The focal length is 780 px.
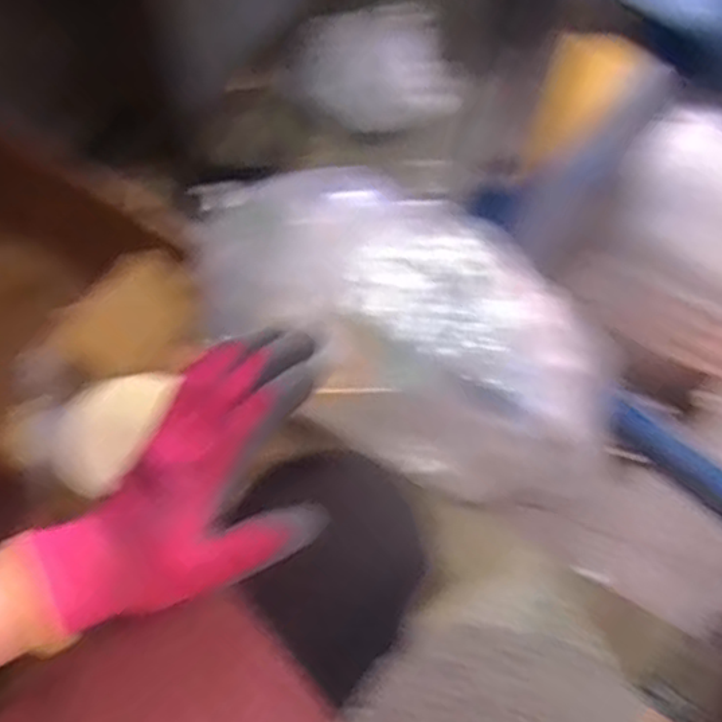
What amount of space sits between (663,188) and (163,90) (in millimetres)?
773

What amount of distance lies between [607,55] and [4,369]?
0.88 m

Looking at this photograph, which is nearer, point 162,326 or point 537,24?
point 162,326

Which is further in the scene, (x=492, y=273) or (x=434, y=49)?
(x=434, y=49)

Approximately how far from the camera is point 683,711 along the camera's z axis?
80.2 centimetres

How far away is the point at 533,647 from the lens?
2.239 feet

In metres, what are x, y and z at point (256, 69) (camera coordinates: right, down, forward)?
(-0.155, -0.431, 1.158)

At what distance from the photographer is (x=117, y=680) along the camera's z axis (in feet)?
1.35

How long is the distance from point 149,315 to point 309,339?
0.41m

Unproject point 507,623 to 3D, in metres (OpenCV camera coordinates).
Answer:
(0.127, 0.227, 0.680)

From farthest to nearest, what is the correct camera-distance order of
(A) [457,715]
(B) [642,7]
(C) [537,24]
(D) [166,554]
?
(C) [537,24], (A) [457,715], (B) [642,7], (D) [166,554]

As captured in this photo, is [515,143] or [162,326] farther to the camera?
[515,143]

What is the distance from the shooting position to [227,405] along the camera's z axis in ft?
1.31

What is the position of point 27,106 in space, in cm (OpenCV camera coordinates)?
(-38.2, -29.2, 90.2)

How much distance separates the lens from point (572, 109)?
1.11m

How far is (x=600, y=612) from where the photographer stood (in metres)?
0.90

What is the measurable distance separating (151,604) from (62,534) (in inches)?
2.40

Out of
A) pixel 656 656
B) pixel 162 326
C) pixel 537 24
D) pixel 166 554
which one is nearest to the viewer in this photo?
pixel 166 554

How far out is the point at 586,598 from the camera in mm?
906

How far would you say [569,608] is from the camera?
2.314ft

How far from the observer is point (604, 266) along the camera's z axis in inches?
43.40

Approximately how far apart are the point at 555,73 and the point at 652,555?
683mm

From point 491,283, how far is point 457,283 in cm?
3.1
